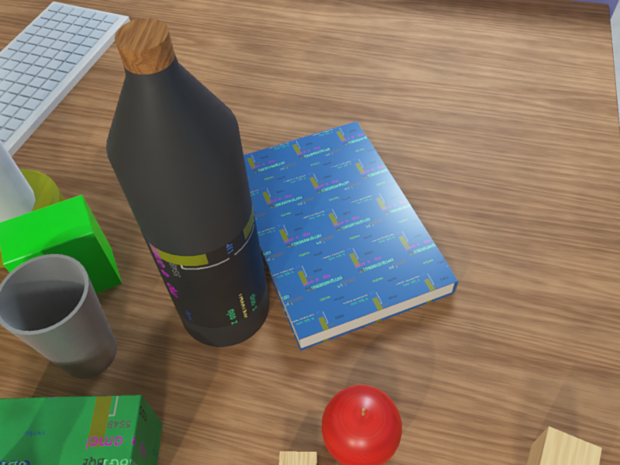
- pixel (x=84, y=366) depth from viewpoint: 51.3cm
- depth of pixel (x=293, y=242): 58.8cm
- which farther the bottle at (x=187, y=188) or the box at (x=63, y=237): the box
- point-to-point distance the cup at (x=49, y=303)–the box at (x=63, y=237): 5.9cm
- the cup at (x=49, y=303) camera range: 51.5cm
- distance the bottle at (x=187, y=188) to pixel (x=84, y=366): 23.9cm
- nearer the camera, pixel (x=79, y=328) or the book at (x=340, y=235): pixel (x=79, y=328)
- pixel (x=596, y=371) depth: 52.4cm
